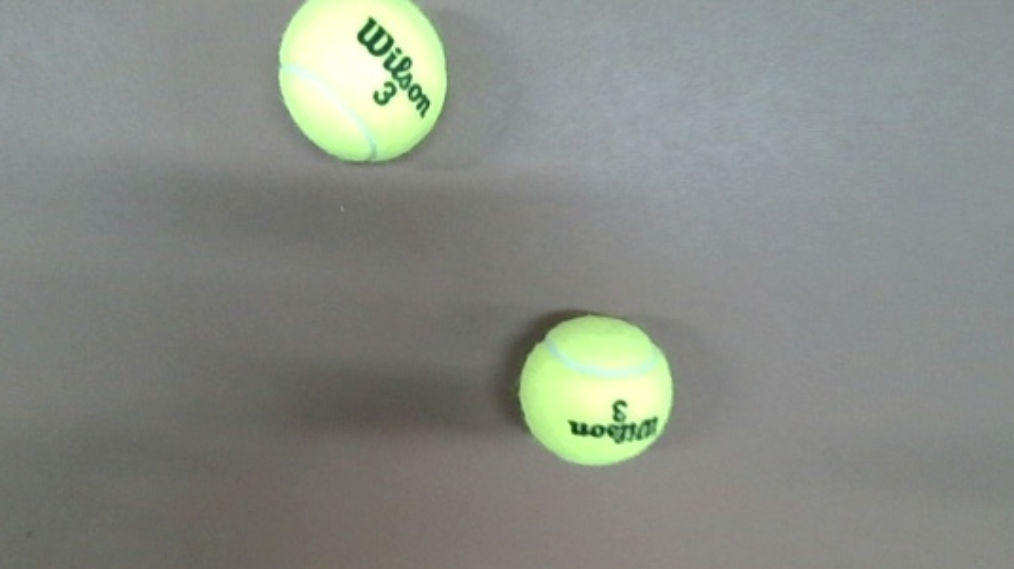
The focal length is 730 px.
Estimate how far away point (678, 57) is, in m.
0.322
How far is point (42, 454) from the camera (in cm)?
39.4
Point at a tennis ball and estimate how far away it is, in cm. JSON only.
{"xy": [362, 51], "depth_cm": 27.1}
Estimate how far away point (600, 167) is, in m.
0.338
